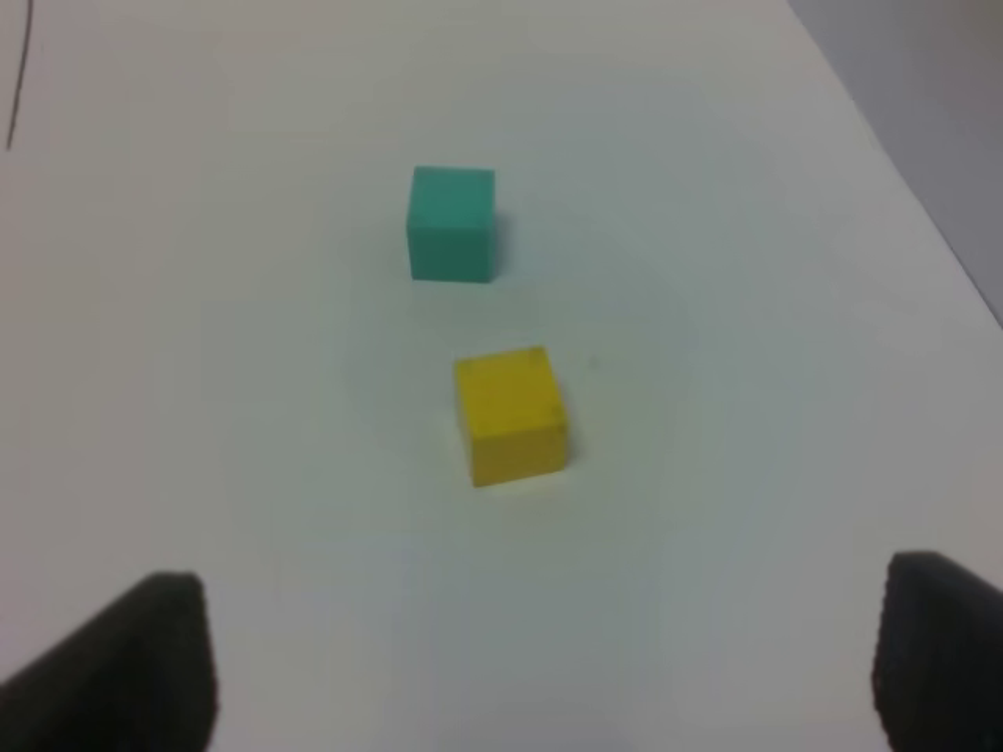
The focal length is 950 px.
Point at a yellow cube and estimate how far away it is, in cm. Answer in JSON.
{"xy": [511, 414], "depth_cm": 39.6}
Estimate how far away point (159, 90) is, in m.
0.59
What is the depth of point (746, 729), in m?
0.35
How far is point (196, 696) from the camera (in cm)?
11.2
